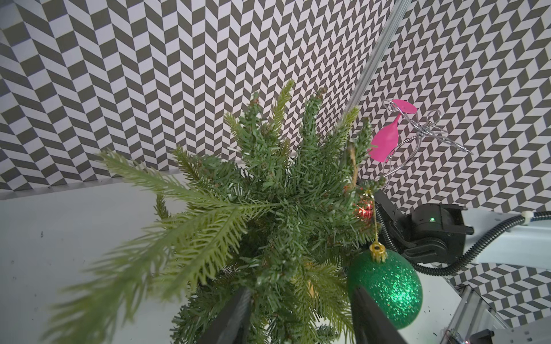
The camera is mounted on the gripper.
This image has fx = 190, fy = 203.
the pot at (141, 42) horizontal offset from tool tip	not found
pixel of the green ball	(384, 288)
